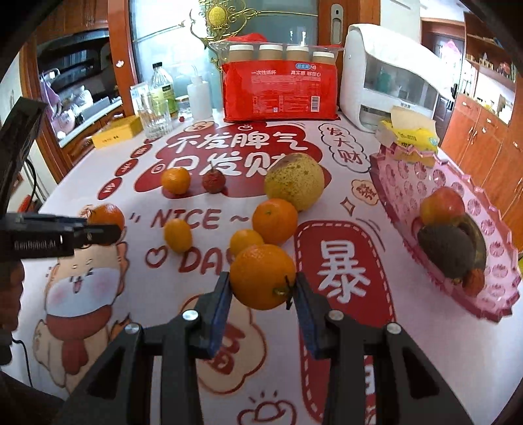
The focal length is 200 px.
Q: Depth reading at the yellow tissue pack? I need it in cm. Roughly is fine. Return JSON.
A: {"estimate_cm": 30}
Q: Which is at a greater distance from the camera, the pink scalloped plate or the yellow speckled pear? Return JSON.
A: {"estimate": "pink scalloped plate"}
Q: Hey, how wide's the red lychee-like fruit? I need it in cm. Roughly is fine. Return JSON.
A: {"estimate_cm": 3}
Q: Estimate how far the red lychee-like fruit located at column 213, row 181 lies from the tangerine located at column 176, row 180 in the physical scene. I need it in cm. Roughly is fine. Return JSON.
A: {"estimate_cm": 5}
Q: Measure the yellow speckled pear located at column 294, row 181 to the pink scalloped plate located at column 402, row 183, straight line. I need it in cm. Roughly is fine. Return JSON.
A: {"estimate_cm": 17}
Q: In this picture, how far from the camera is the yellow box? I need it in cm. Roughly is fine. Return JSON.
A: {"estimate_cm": 43}
